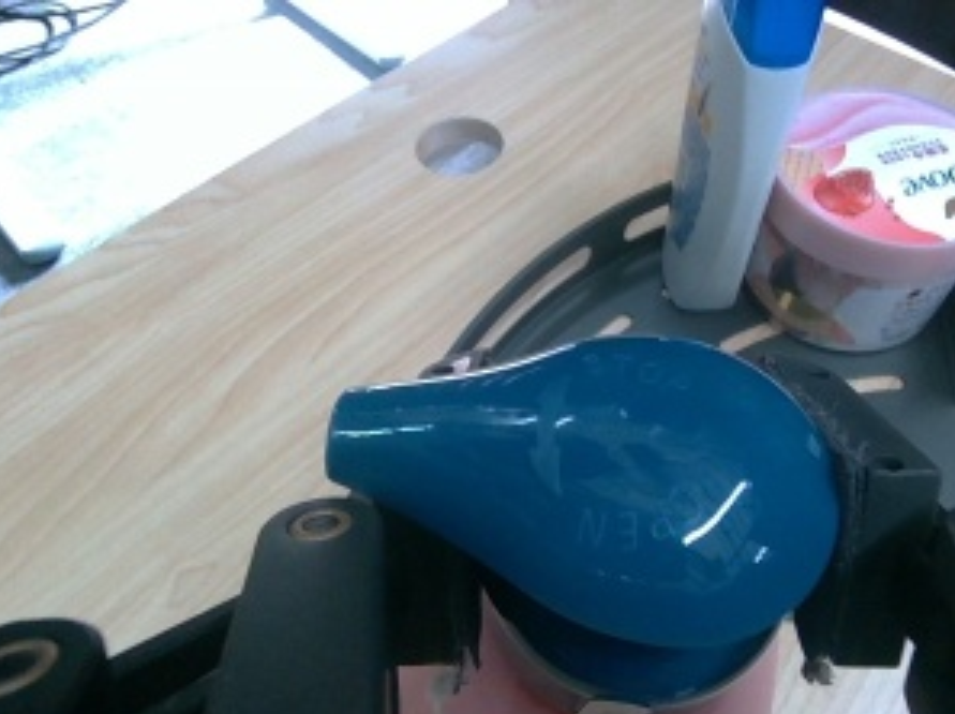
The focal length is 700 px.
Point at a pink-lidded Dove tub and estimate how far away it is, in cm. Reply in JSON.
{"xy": [892, 188], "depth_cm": 27.2}
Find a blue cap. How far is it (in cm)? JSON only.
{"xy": [773, 53], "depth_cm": 21.3}
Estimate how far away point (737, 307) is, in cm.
33.1
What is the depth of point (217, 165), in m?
1.301
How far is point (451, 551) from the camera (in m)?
0.082
